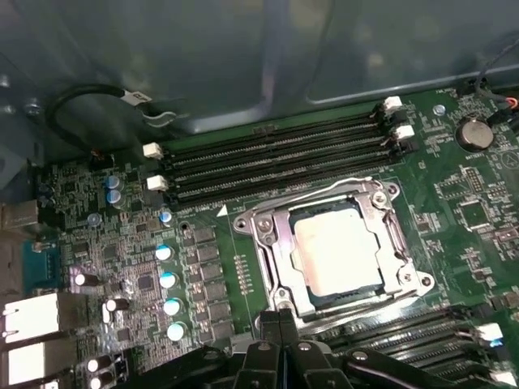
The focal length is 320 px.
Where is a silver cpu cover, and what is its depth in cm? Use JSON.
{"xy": [336, 261], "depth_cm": 17.5}
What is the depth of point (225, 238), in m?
0.184
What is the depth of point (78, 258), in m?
0.178
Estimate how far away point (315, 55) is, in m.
0.163
